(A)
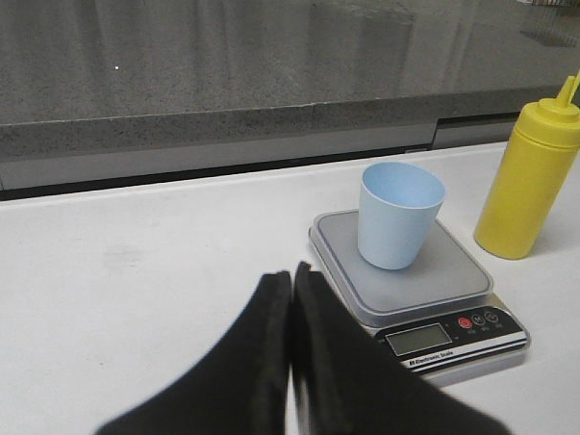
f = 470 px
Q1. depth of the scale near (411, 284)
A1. 44.0 centimetres

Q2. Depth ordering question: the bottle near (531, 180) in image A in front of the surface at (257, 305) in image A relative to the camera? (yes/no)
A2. no

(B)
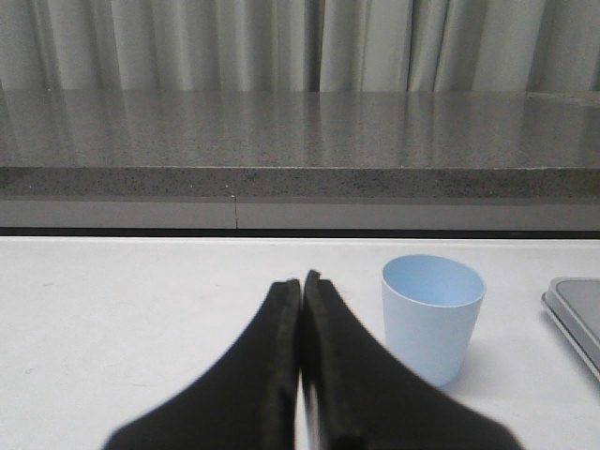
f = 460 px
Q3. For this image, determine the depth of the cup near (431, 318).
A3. 32.2 centimetres

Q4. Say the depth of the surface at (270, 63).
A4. 113.9 centimetres

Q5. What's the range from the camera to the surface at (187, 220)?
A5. 59.1 centimetres

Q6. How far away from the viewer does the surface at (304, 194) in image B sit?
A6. 56.4 centimetres

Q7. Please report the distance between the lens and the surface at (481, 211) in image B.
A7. 58.4 centimetres

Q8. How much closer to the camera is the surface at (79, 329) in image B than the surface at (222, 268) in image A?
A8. 6.9 centimetres

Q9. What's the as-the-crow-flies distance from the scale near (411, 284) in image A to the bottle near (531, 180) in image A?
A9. 16.0 centimetres

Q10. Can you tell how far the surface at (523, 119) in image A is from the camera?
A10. 45.2 centimetres

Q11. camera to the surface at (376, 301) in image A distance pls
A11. 42.0 centimetres

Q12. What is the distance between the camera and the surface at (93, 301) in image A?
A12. 44.0 centimetres

